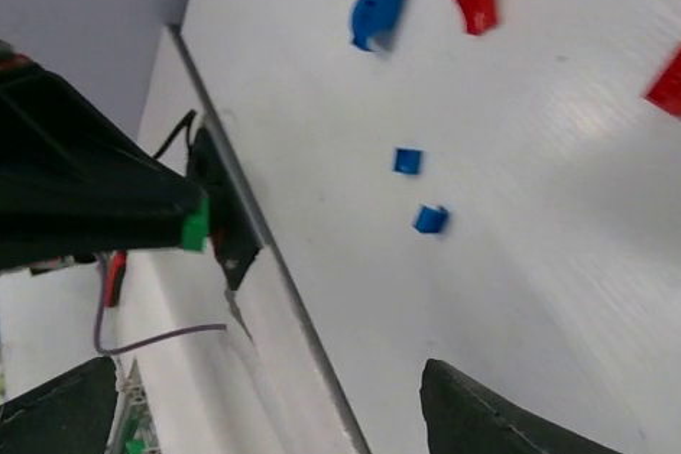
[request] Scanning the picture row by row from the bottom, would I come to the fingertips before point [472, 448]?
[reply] nope
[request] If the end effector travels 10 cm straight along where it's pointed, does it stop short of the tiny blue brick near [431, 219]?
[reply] yep
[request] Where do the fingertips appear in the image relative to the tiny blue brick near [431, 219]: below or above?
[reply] below
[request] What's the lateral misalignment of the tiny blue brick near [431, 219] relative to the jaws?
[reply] right by 9.2 cm
